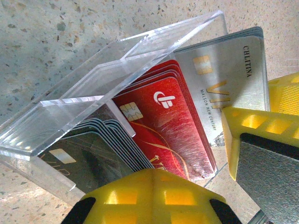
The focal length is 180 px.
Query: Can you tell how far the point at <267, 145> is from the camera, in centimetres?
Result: Approximately 7.3 centimetres.
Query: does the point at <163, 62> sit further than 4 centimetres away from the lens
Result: yes
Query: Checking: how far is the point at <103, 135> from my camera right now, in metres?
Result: Somewhere near 0.069 metres.
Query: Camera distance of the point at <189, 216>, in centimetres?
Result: I'd estimate 5.8 centimetres.
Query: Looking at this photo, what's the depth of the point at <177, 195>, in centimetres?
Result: About 7.1 centimetres.
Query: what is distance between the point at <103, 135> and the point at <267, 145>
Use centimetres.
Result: Around 6.6 centimetres, point to point.
